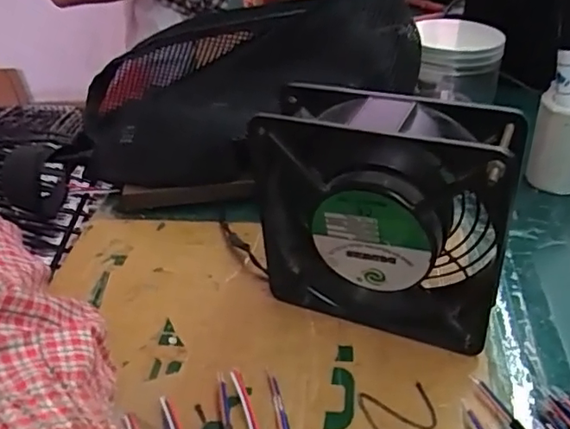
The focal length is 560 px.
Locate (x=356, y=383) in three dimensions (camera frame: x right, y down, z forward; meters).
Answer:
(0.035, 0.084, 0.281)

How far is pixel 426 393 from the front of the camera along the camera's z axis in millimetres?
272

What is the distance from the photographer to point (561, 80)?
1.188 ft

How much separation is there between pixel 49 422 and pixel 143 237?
204 mm

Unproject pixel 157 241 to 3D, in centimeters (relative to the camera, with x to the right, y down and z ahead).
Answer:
(-8.7, 1.9, 38.4)

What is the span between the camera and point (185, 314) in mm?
328

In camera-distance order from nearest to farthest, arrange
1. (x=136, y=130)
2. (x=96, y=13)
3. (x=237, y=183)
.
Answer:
(x=237, y=183) < (x=136, y=130) < (x=96, y=13)

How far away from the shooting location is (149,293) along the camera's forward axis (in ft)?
1.14

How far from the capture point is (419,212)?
9.79 inches

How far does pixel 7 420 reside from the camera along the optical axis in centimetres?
18.9

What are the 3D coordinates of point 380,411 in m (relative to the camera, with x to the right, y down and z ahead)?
(0.045, 0.093, 0.267)

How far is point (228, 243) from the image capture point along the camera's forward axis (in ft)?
1.22

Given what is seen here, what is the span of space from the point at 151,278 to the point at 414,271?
170 millimetres

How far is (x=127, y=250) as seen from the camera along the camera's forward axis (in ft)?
1.23

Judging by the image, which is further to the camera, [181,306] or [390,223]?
[181,306]

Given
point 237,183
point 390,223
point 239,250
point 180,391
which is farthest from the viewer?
point 237,183

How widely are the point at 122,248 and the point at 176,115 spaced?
114mm

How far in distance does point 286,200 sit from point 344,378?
0.10 metres

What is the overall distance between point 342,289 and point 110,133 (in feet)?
0.83

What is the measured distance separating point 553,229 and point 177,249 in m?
0.25

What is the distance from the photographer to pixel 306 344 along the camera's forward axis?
303 millimetres

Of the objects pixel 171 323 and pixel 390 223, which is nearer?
pixel 390 223

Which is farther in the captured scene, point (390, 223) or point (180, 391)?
point (180, 391)
